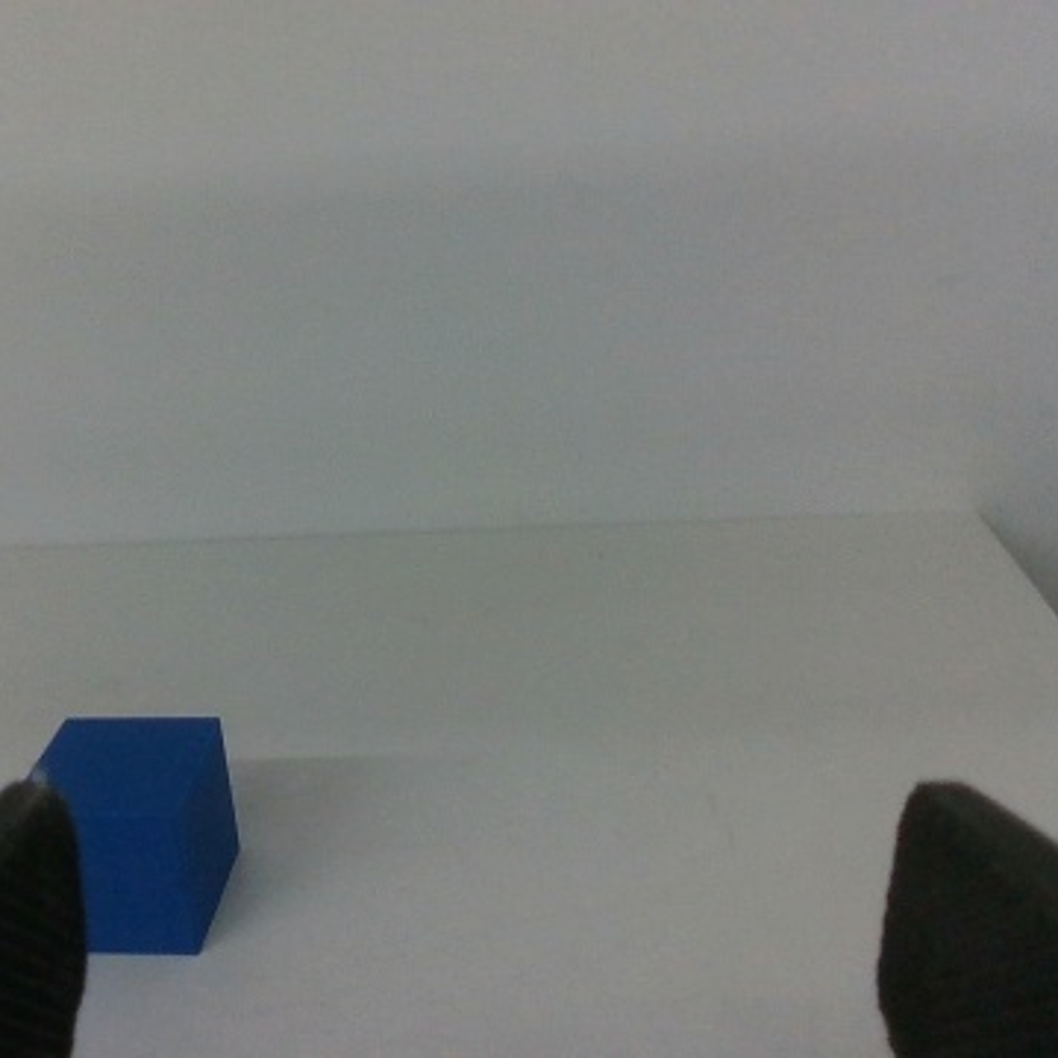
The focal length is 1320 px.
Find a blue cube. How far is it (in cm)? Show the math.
Position in the image: (136, 833)
Edges: (138, 718), (138, 953)
Apparent span = 953 − 718 = 235 px
True span ≈ 7.0 cm
Distance from the camera = focal length × true span / apparent span = 1320 × 7.0 / 235 = 39.3 cm
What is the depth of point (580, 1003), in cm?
36.2
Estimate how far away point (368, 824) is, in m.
0.443
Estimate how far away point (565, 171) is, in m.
0.583
